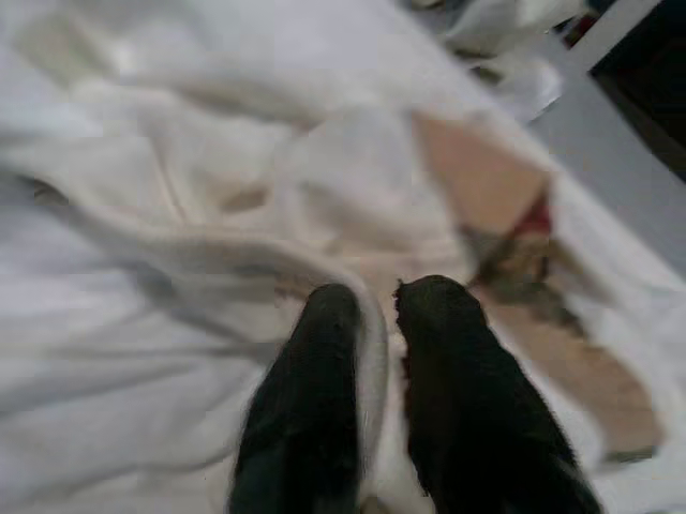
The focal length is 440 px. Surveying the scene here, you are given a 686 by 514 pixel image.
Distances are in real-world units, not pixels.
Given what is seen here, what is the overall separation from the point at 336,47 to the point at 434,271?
116 millimetres

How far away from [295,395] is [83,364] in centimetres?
9.4

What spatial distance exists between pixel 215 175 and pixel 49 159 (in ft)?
0.159

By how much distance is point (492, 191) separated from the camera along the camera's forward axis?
0.145 m

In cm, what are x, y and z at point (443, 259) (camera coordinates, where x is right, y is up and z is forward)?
(3.2, -0.2, 13.5)

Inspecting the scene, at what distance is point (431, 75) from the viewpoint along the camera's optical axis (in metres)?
0.206

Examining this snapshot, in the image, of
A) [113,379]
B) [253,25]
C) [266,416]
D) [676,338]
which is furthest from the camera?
[676,338]

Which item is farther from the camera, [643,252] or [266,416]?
[643,252]

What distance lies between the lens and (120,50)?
15.2cm

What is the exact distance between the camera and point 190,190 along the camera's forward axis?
0.461 feet

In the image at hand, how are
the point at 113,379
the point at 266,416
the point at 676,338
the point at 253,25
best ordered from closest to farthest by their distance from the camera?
the point at 266,416, the point at 113,379, the point at 253,25, the point at 676,338

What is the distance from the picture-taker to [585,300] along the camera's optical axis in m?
0.218

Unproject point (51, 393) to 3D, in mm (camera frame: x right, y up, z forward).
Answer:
(-80, -38, 119)

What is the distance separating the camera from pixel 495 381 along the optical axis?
64mm

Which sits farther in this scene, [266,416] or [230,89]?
[230,89]

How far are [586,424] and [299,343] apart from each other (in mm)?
117

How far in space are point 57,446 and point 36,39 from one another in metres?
0.127

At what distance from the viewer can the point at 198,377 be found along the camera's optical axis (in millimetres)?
138

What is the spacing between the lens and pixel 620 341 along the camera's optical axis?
0.705 feet

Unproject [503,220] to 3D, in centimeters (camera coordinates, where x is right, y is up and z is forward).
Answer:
(5.4, 1.1, 14.2)

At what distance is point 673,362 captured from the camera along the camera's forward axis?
233 mm

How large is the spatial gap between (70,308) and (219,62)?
0.096m
